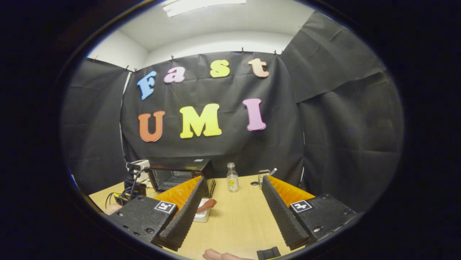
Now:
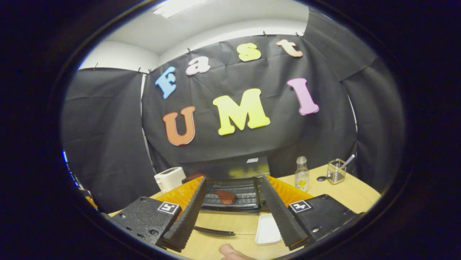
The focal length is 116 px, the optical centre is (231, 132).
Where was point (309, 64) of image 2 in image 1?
[271, 84]
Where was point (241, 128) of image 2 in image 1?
[198, 134]
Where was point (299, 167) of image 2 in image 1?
[229, 170]
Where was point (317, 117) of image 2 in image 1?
[264, 133]
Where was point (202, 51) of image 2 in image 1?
[182, 60]
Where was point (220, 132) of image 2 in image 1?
[181, 135]
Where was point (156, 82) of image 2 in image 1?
[138, 83]
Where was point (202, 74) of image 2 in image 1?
[176, 84]
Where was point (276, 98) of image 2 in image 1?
[230, 114]
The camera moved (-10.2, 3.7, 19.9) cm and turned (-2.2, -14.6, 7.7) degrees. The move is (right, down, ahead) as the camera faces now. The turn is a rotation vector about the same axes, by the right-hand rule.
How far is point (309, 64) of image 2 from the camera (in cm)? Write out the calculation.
Same point in image 1: (271, 84)
Lens distortion: too large to triangulate
Depth by eye ~ 61.0 cm
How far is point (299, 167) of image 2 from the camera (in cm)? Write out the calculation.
Same point in image 1: (229, 170)
Lens distortion: too large to triangulate
Depth by eye ~ 38.5 cm
